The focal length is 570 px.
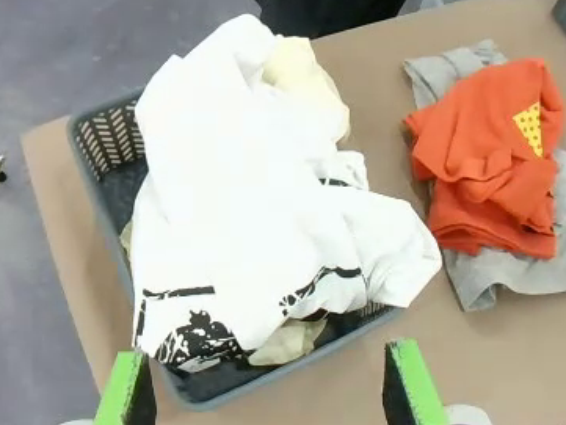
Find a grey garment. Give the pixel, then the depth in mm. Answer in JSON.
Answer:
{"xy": [519, 272], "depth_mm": 624}

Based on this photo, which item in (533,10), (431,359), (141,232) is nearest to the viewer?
(141,232)

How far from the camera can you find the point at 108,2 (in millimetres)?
1784

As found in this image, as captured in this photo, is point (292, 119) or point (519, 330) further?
point (519, 330)

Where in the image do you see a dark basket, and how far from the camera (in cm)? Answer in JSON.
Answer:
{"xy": [104, 140], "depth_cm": 56.7}

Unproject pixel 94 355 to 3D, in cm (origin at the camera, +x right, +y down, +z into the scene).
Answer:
(-19.5, 15.1, 55.8)

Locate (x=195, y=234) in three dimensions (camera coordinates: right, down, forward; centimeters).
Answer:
(-7.5, 1.9, 48.1)

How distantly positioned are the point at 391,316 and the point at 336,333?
120 millimetres

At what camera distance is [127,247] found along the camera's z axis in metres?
0.567

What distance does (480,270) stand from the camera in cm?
60.8

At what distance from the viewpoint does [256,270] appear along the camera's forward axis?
0.461 metres

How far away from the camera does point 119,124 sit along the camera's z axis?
22.08 inches

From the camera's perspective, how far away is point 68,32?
1724 mm

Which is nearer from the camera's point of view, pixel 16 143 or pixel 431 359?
pixel 431 359

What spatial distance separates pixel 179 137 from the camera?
47.4 centimetres

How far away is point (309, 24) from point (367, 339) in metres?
0.676

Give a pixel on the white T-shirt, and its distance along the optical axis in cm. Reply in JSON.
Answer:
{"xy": [254, 204], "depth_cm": 46.3}

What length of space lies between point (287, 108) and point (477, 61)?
35.1 cm

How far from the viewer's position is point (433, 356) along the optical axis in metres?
0.601

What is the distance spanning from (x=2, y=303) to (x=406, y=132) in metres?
1.192
